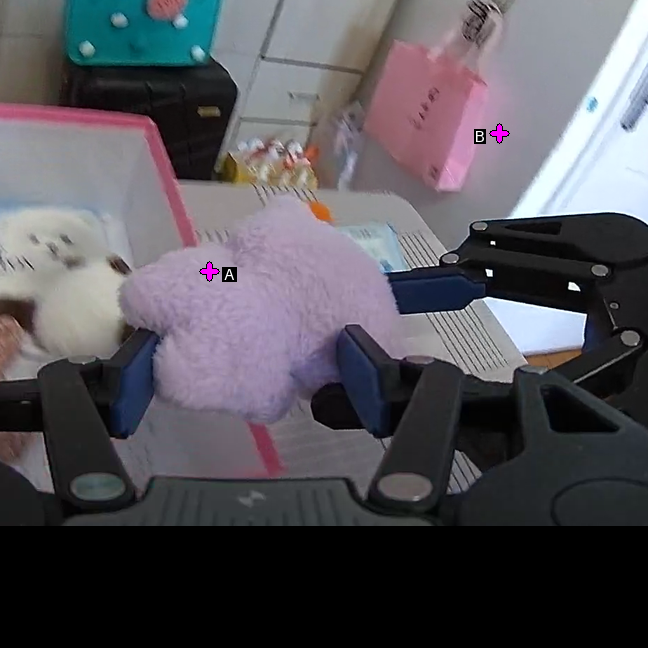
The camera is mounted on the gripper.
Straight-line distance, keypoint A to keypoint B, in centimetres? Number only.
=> 104.1
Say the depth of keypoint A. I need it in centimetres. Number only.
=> 15.7
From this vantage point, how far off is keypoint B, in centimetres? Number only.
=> 107.0
